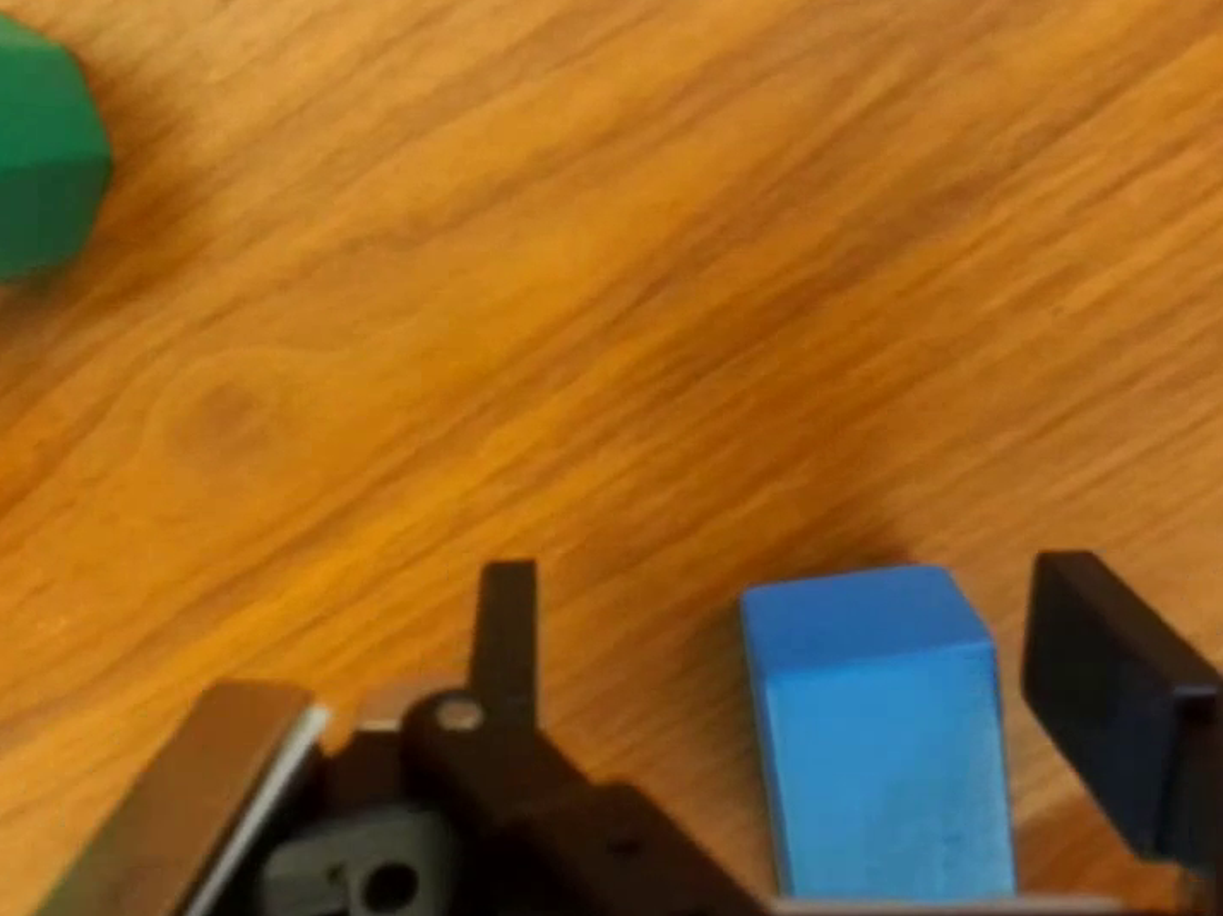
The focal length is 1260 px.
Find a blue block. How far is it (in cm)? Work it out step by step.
Position in the image: (886, 767)
Edges: (764, 759), (1003, 725)
Apparent size = √((1003 − 764)² + (759 − 725)²) = 241 px
Real size ≈ 3.0 cm
Distance = focal length × real size ÷ apparent size = 1260 × 3.0 ÷ 241 = 15.7 cm
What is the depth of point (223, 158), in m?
0.19
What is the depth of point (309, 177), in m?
0.19
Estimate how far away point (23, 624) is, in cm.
21.0
